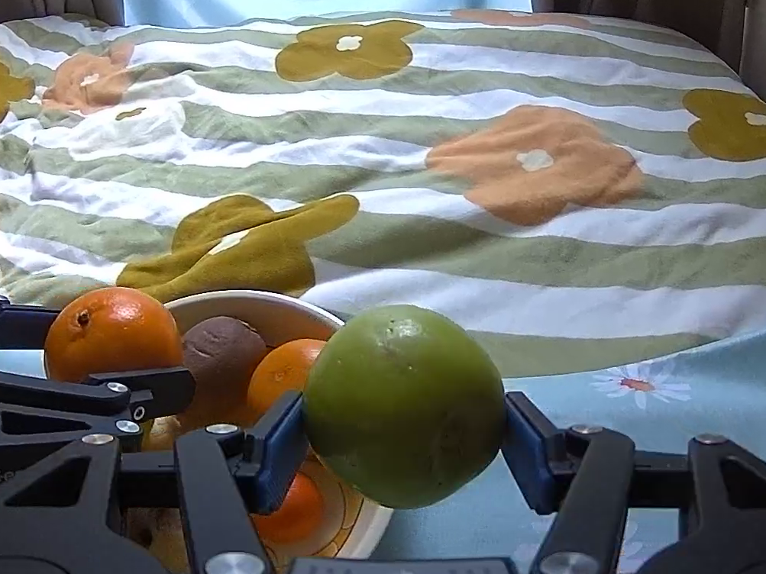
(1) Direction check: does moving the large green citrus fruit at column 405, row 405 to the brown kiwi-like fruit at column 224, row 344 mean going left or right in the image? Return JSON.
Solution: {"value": "left"}
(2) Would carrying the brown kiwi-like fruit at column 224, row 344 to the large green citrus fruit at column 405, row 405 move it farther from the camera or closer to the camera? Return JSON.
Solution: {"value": "closer"}
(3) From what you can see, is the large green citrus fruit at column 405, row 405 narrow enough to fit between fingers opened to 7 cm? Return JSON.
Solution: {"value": true}
